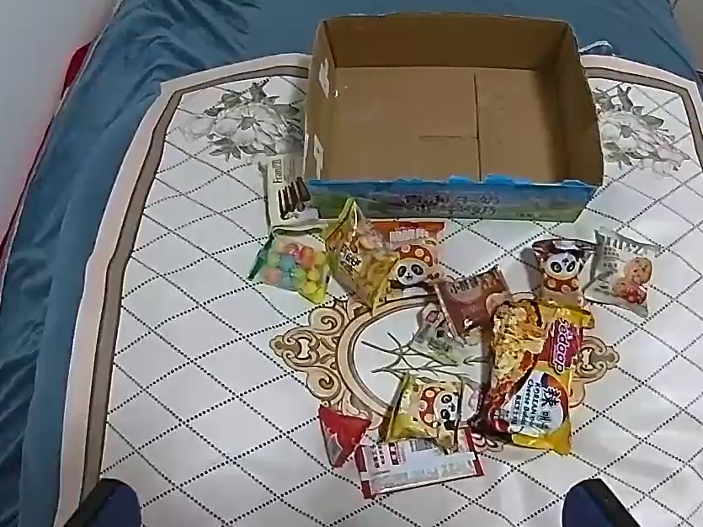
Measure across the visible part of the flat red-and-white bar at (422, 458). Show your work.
True size ≈ 12.3 cm
Edges: (357, 473), (469, 449)
Size in pixels = sqrt((469 - 357)^2 + (473 - 449)^2) = 115 px
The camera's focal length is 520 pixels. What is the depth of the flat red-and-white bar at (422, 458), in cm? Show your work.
Distance from the camera = focal length * true size / size in pixels = 520 * 12.3 / 115 = 55.6 cm
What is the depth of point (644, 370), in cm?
51.6
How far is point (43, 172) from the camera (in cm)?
84.1
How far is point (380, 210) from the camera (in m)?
0.596
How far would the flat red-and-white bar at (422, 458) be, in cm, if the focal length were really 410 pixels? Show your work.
Distance from the camera = focal length * true size / size in pixels = 410 * 12.3 / 115 = 43.9 cm
